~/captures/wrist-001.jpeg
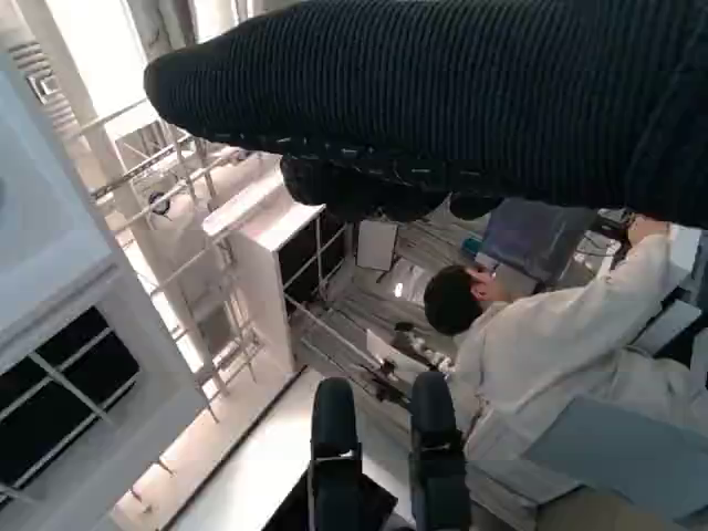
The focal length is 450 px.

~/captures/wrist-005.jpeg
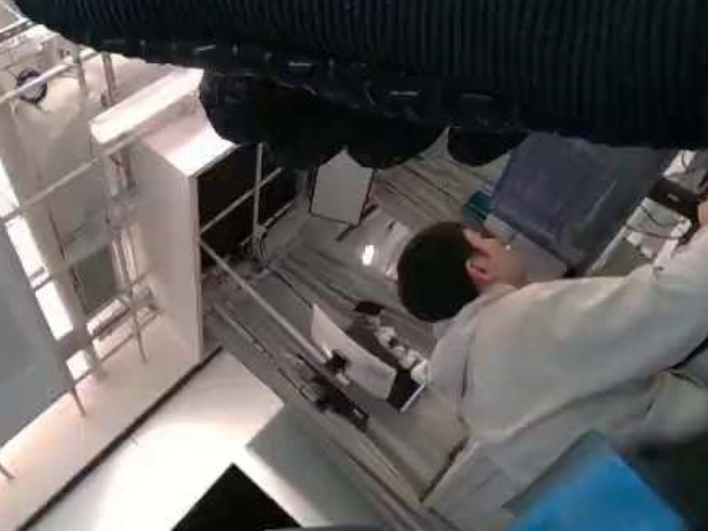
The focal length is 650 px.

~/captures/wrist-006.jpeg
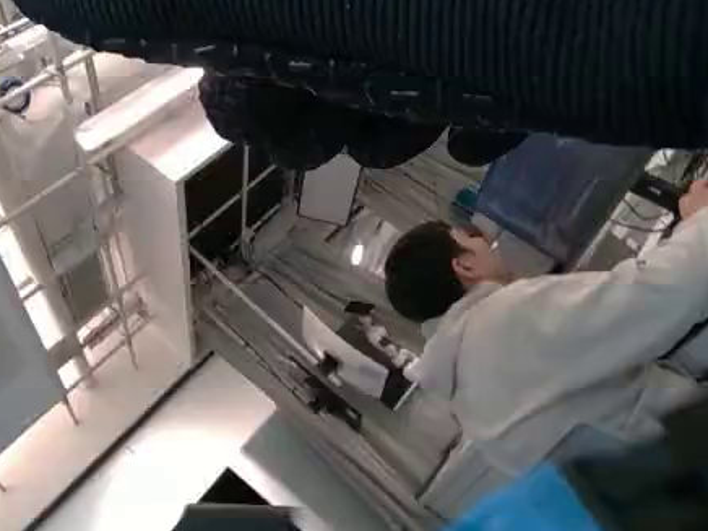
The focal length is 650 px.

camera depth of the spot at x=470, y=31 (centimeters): 6
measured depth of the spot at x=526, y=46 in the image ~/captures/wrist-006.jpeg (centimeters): 6
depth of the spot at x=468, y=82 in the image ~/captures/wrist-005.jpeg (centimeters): 7
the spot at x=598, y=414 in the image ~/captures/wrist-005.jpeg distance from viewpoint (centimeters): 99
